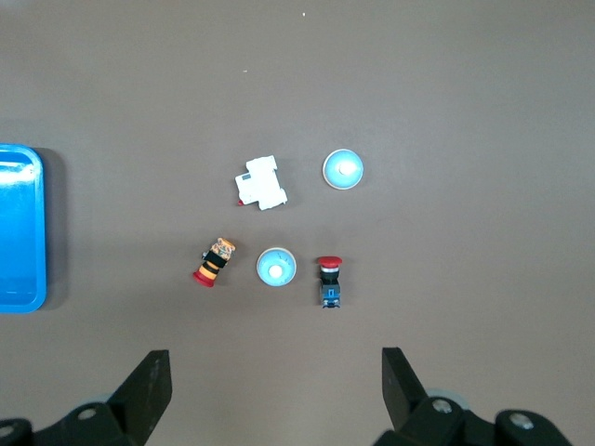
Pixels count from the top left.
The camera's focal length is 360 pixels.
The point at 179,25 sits 0.557 m from the camera.
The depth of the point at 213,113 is 0.571 m.
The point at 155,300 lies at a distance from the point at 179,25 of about 0.443 m.
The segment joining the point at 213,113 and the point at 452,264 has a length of 0.464 m.
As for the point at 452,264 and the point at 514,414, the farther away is the point at 452,264.
